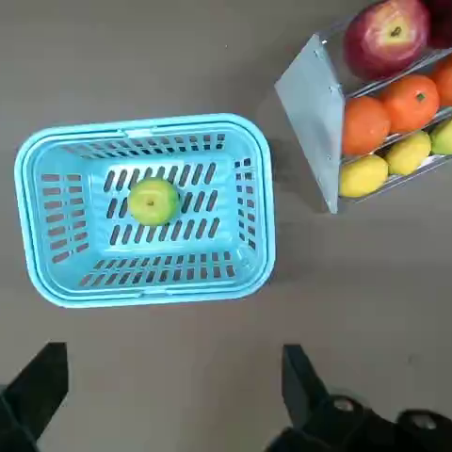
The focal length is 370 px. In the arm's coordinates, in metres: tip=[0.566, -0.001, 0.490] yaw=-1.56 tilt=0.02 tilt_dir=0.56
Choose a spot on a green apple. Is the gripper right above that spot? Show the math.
Green apple: at (153, 201)
Spot straight below the gripper: (199, 229)
Gap right in the image ≈ -0.068 m
Gap up in the image ≈ 0.051 m
Image right, in the arm's axes = (cos(yaw), sin(yaw)) = (cos(-1.56), sin(-1.56)) = (0.011, -1.000)
Image up, in the arm's axes = (-sin(yaw), cos(yaw)) = (1.000, 0.011)
Move = gap right · image right + gap up · image up = -0.068 · (0.011, -1.000) + 0.051 · (1.000, 0.011) = (0.050, 0.069) m
Goal = tip + move = (0.566, -0.001) + (0.050, 0.069) = (0.616, 0.068) m
Distance to move = √(0.050² + 0.069²) = 0.085 m
Lined up (within 0.02 m)? 0.085 ≥ 0.02, so no
